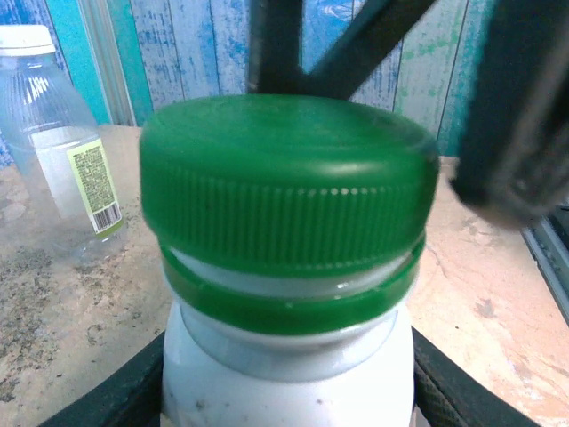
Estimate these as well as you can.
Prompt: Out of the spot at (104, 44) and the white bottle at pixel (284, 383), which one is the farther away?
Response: The spot at (104, 44) is the farther one.

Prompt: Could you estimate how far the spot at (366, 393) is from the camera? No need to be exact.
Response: It's 0.06 metres away.

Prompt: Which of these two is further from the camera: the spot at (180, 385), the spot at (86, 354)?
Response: I think the spot at (86, 354).

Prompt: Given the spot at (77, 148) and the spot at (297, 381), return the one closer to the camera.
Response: The spot at (297, 381) is in front.

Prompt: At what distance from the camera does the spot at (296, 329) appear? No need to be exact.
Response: Looks like 0.05 metres.

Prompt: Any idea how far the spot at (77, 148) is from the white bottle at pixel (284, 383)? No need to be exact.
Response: 0.29 metres or so.

